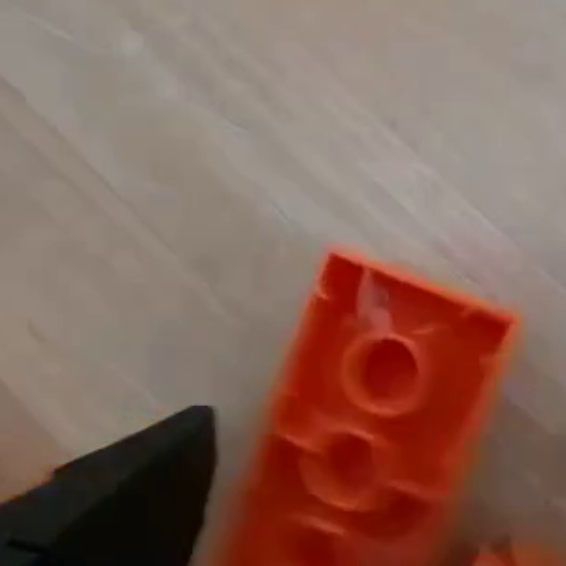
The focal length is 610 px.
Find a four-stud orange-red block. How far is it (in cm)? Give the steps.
Location: (385, 389)
Edges: (263, 438), (454, 503)
Span in the image = sqrt((454 - 263)**2 + (503 - 438)**2) = 202 px
True span ~ 3.3 cm
Distance from the camera = focal length * true span / span in the image = 610 * 3.3 / 202 = 10.0 cm
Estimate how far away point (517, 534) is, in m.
0.11
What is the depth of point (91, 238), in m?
0.13
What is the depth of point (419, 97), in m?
0.12
